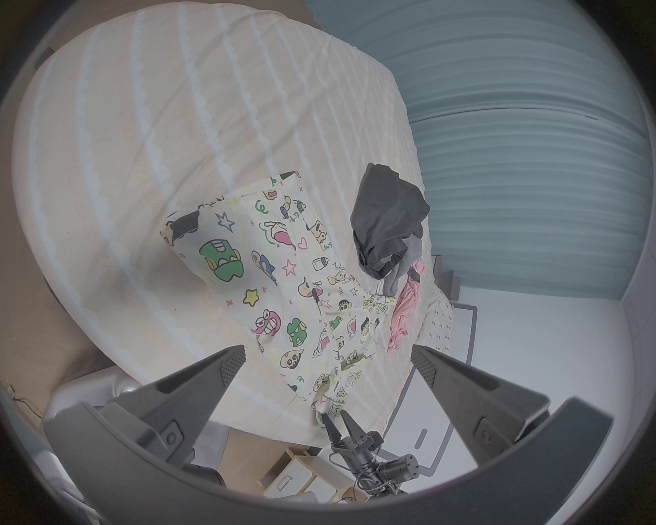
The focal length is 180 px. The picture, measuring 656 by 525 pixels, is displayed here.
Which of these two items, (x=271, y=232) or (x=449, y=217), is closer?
(x=271, y=232)

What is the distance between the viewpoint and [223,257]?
16.7cm

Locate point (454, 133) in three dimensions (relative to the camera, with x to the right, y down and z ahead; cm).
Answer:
(91.7, -92.5, 91.6)

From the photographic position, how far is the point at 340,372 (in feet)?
1.293

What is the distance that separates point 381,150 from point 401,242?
0.363 metres

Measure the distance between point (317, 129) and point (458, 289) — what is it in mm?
2021

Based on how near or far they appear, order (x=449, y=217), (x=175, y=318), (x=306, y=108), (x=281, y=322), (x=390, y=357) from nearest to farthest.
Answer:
1. (x=175, y=318)
2. (x=281, y=322)
3. (x=306, y=108)
4. (x=390, y=357)
5. (x=449, y=217)

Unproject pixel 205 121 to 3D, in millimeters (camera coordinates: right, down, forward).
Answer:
(-160, -186, 166)

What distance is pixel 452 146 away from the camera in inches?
38.87

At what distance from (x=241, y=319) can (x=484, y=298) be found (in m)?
2.207

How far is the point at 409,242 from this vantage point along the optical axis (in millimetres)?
536

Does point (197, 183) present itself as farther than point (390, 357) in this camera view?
No

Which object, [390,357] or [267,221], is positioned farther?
[390,357]

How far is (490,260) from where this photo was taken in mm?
1358

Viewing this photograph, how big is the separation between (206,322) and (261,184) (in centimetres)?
20.6

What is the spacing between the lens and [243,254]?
0.192m

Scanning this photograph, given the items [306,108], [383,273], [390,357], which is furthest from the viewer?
[390,357]

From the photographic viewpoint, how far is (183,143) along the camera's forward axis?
0.153 meters

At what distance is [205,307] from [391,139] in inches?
32.18

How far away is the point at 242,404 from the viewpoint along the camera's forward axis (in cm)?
22.8

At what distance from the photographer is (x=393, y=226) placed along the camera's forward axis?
416 millimetres

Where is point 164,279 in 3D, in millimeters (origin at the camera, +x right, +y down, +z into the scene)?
(-180, 19, 154)

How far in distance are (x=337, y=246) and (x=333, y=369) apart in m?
0.289
